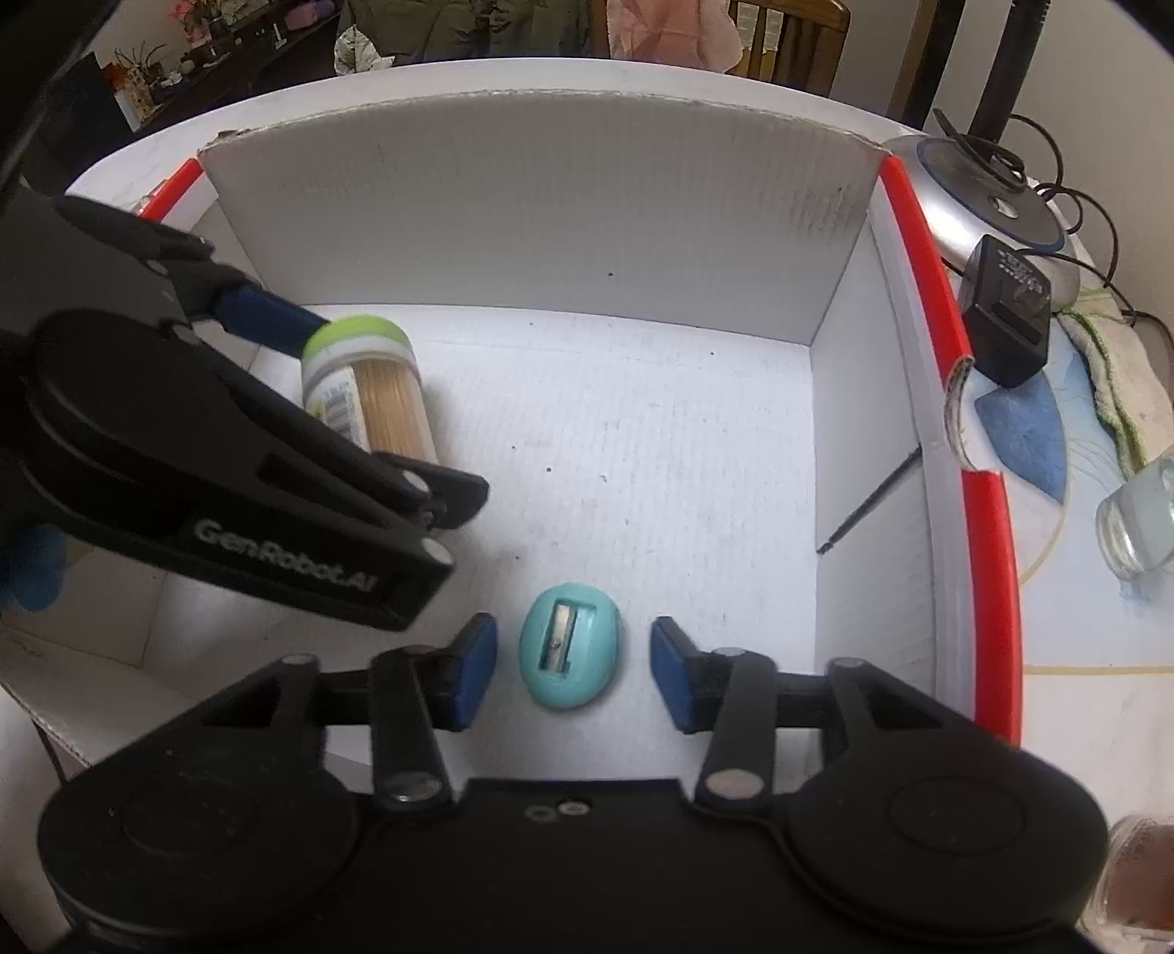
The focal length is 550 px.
Input: Which is nearer to bumping into the bottom border of the picture: the black power adapter at (1010, 323) or the teal egg-shaped pencil sharpener at (571, 646)?
a: the teal egg-shaped pencil sharpener
b: the black power adapter
Output: a
Input: If the two vertical halves of the frame changed places, would the black power adapter at (1010, 323) be found to the right of the centre line?
a: no
b: yes
Output: a
Input: Supposing the image were spun a quarter turn twice, would the black power adapter at (1010, 323) lie to the left or right of the teal egg-shaped pencil sharpener at (571, 646)?
a: right
b: left
Output: b
